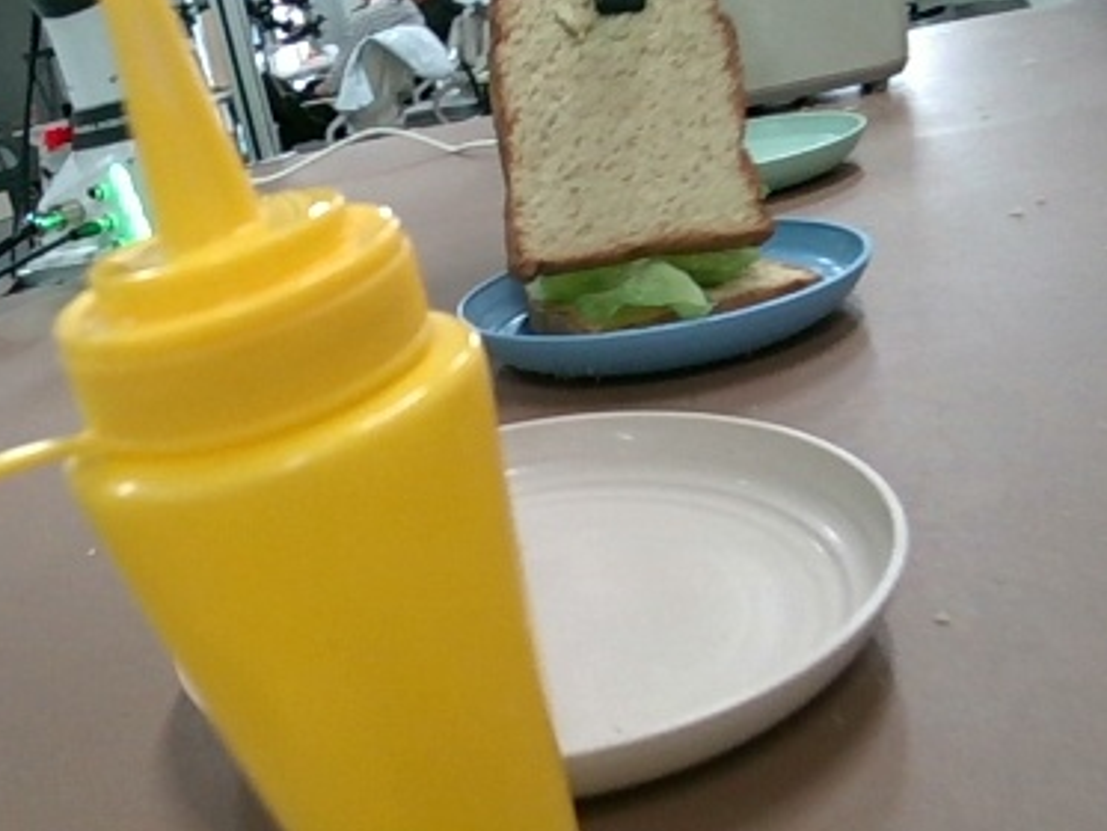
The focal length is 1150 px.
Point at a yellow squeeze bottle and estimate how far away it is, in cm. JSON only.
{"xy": [283, 461], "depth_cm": 11.2}
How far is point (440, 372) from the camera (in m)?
0.11
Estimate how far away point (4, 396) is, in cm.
73.9
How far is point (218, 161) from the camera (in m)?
0.11
